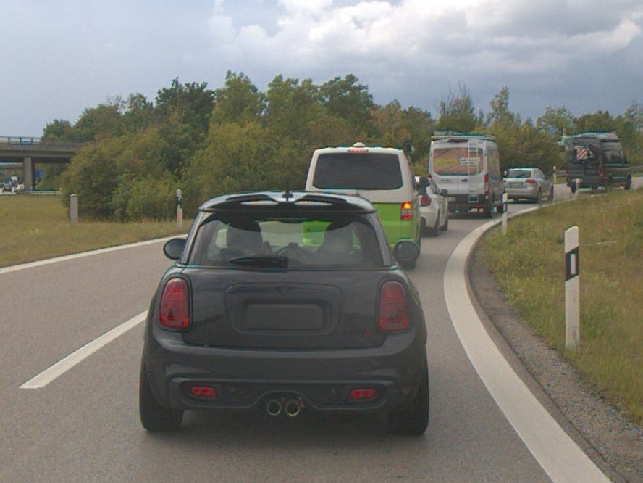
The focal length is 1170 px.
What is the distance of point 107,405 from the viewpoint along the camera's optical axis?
7.89 metres

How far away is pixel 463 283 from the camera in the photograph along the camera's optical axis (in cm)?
1692

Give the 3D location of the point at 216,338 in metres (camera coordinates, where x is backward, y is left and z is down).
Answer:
(-6.60, 0.59, 0.52)

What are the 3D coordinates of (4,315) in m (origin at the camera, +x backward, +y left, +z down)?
(-12.68, 3.45, 0.77)

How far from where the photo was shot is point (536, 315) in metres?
13.0

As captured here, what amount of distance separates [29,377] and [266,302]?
121 inches

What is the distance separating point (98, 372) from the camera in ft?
30.0

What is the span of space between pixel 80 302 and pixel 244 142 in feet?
142

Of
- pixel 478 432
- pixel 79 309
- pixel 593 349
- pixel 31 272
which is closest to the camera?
pixel 478 432

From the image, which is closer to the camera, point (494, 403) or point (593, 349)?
point (494, 403)

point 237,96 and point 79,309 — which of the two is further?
point 237,96

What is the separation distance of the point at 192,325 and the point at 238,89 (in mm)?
65303

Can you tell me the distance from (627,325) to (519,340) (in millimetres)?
1292

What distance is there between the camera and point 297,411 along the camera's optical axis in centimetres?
759

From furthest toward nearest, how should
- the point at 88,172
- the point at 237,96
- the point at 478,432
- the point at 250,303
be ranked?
1. the point at 237,96
2. the point at 88,172
3. the point at 478,432
4. the point at 250,303

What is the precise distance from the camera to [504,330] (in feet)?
39.8

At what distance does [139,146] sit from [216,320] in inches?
2369

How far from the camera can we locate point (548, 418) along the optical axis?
7.96 m

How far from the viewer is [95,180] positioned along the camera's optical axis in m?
58.2

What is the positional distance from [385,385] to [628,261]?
16457mm

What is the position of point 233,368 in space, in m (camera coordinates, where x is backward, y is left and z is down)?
(-6.55, 0.49, 0.67)

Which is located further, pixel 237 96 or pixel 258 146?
pixel 237 96

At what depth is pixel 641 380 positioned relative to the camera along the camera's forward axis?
344 inches
